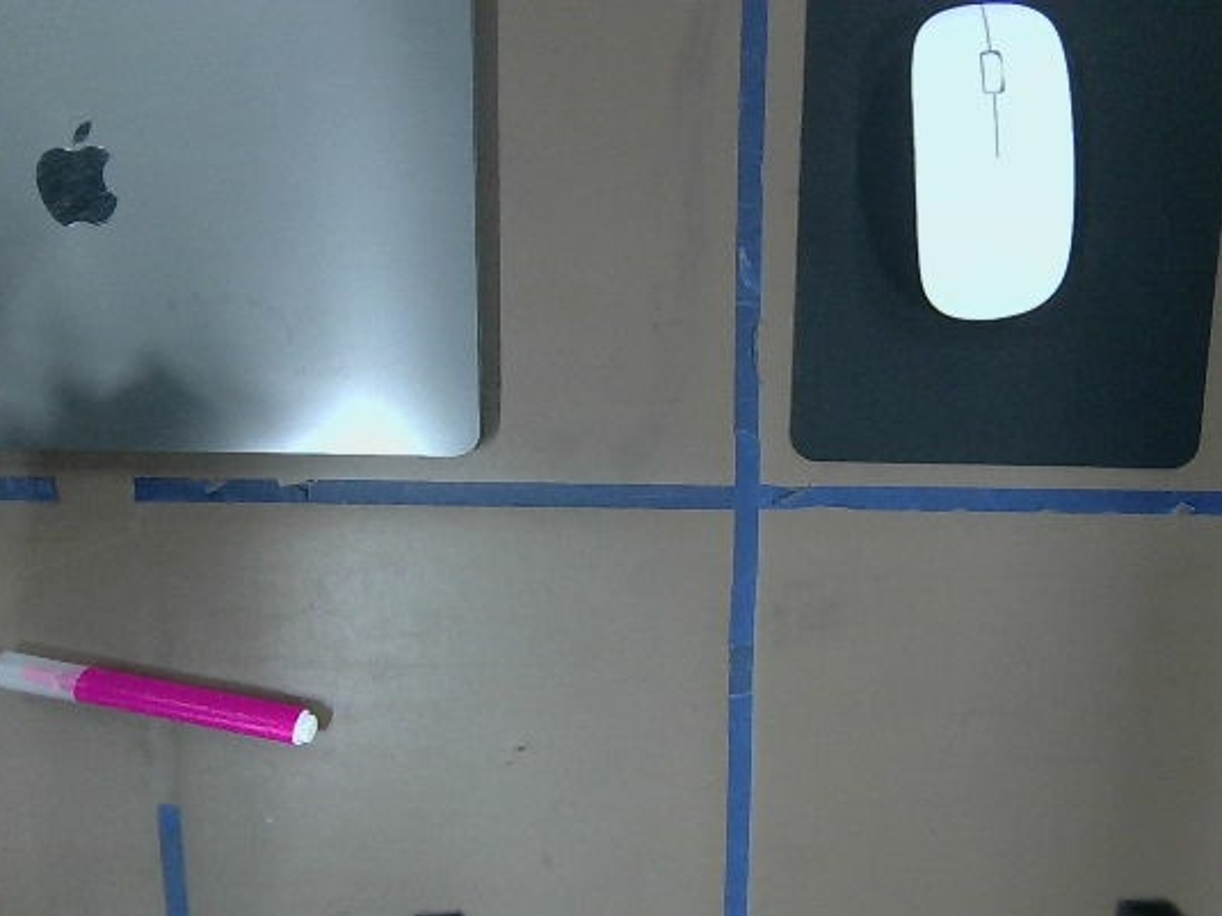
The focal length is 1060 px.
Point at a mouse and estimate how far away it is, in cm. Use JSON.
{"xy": [987, 62], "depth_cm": 38.1}
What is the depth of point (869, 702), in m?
0.450
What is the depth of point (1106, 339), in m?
0.421
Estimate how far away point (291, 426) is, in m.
0.420
